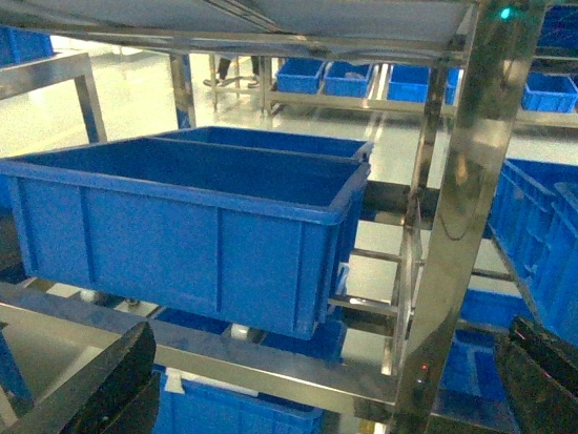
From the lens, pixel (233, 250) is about 505 mm away.
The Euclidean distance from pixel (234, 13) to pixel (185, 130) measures 683 mm.
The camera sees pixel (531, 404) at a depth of 89 mm.
